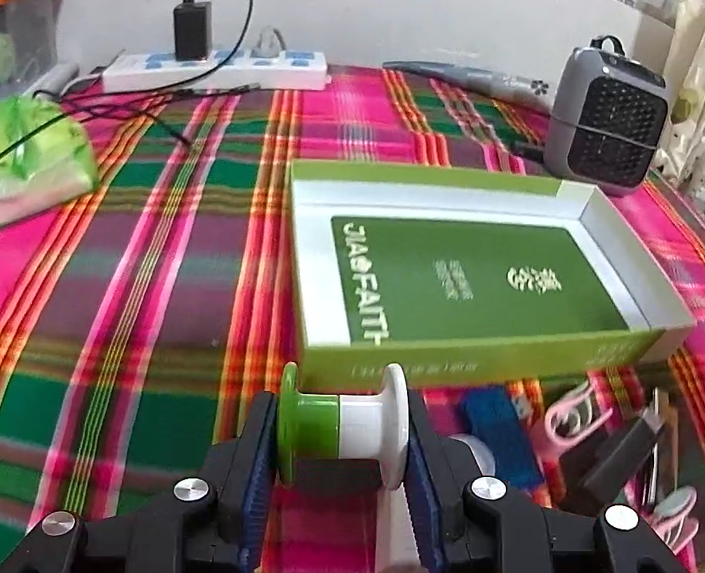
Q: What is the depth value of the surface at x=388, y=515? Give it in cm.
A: I'd say 13.8 centimeters.
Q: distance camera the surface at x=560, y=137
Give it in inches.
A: 13.8 inches from the camera.
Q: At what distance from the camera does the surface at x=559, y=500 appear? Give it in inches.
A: 6.7 inches from the camera.
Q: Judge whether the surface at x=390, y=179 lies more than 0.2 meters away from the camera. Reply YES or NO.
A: YES.
